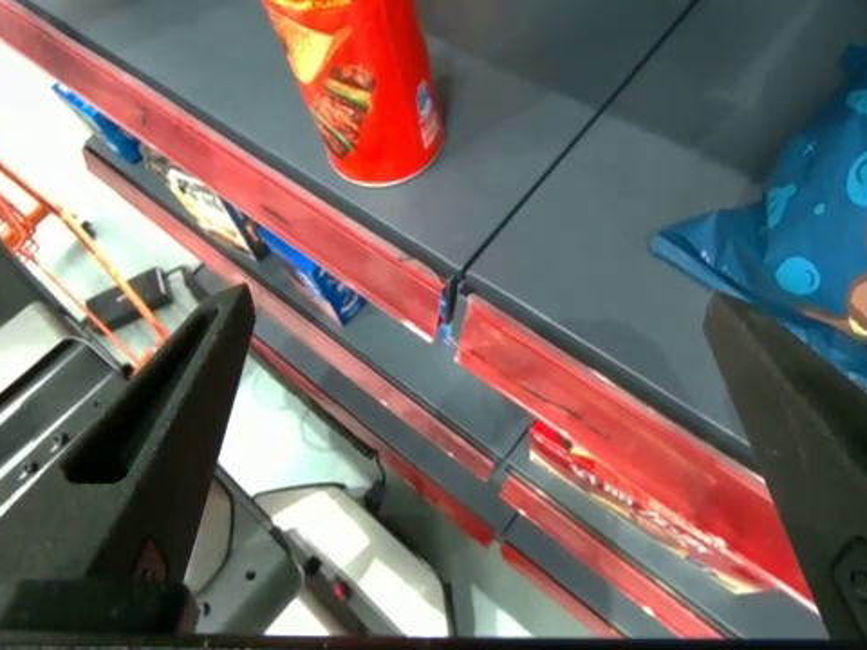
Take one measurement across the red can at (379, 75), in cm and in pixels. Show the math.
True size ~ 6.1 cm
Edges: (306, 100), (428, 59)
Size in pixels = sqrt((428 - 306)**2 + (100 - 59)**2) = 129 px
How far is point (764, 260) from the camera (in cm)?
23.0
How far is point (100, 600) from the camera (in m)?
0.063
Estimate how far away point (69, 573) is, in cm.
6.5
